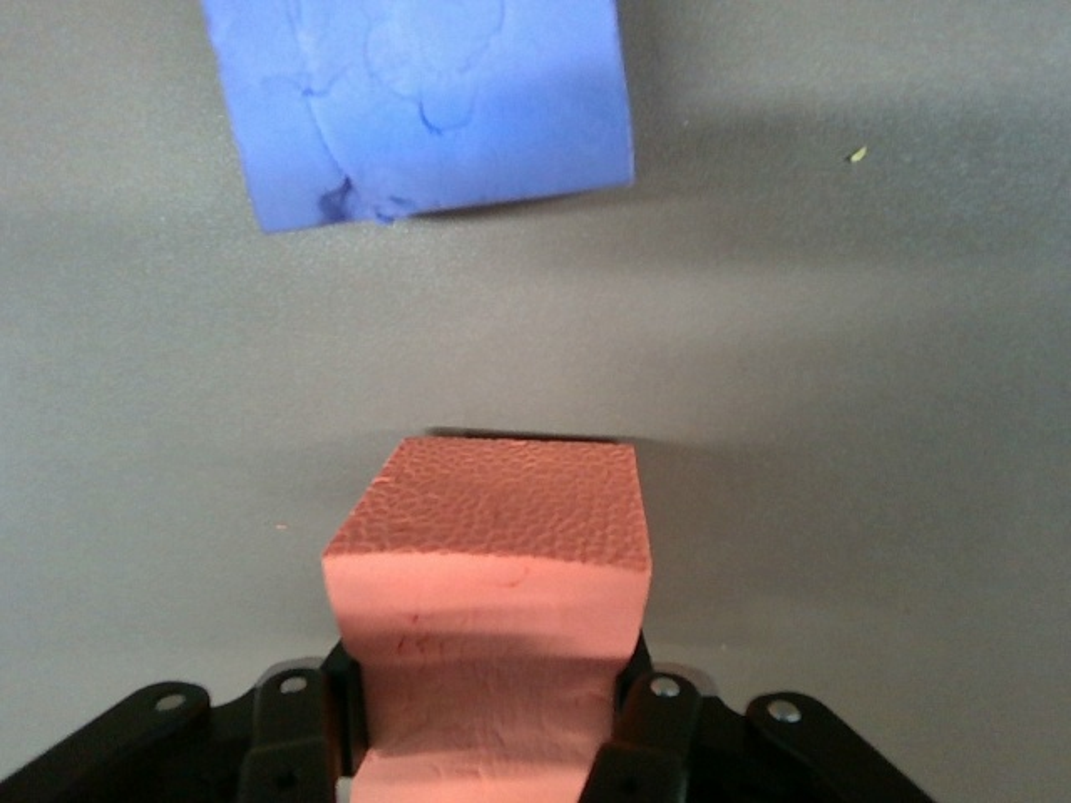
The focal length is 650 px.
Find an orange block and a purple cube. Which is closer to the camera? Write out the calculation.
Orange block: at (487, 619), depth: about 12.1 cm
Purple cube: at (419, 106), depth: about 9.6 cm
Compare the depths: 9.6 < 12.1
Answer: purple cube
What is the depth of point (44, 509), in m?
0.20
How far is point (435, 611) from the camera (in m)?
0.12
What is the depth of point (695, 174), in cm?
14.9
